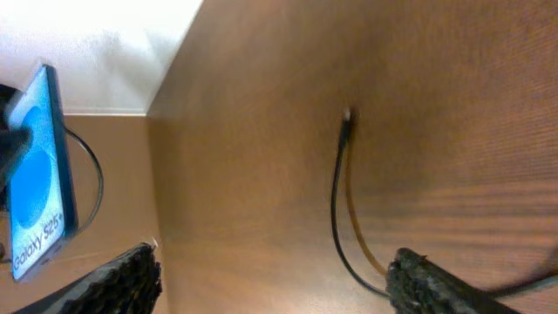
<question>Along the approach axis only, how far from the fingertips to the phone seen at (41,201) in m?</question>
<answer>Something like 0.083 metres.</answer>
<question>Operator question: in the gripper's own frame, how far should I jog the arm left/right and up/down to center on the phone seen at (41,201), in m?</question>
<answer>Go 0.156 metres to the left and 0.033 metres down.</answer>
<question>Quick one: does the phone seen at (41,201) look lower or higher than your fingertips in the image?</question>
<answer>The phone seen at (41,201) is higher in the image.</answer>
